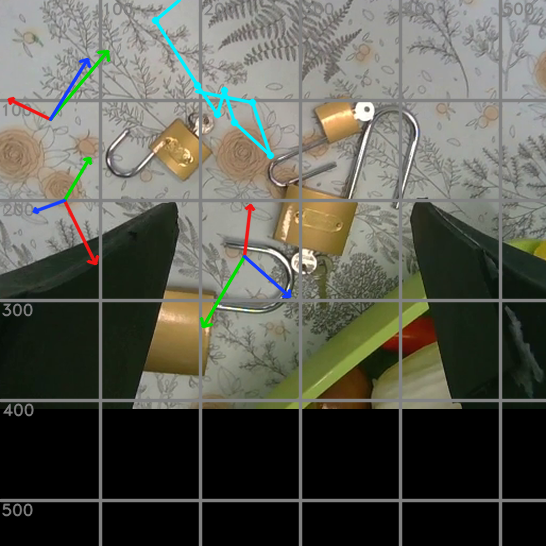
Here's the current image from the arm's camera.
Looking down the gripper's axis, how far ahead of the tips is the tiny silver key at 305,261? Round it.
7 centimeters.
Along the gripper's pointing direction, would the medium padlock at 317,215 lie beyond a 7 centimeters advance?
Yes.
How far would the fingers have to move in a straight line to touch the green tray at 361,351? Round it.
16 centimeters.
